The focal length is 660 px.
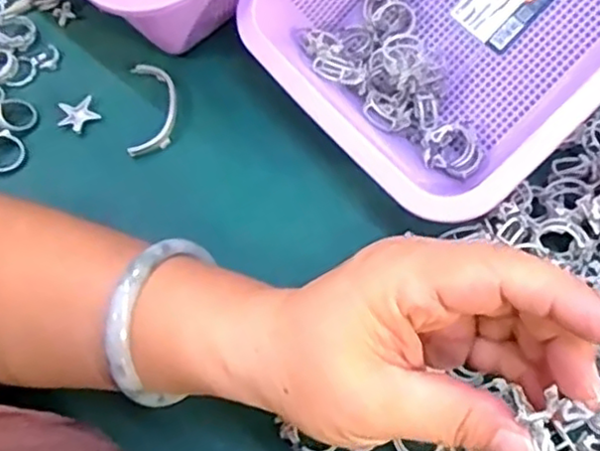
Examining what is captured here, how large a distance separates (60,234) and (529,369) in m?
0.197

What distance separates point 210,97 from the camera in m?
0.414

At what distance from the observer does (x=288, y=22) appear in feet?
1.277

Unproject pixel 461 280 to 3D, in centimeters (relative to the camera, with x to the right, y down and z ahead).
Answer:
(5.0, 1.6, 20.2)

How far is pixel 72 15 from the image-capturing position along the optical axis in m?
0.445

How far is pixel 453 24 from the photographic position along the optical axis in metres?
0.392

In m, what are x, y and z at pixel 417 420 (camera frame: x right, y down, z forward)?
(0.039, 0.063, 0.218)

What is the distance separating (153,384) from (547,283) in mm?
160

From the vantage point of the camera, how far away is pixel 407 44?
14.56 inches

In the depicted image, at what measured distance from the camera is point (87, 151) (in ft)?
1.311

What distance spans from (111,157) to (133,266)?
0.139 metres

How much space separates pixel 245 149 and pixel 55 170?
108mm

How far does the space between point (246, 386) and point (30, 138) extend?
238 mm

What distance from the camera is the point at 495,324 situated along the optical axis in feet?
0.759

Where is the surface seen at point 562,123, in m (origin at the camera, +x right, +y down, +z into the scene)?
(0.122, -0.047, 0.295)

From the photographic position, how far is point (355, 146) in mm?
348

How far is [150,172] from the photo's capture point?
0.393 meters
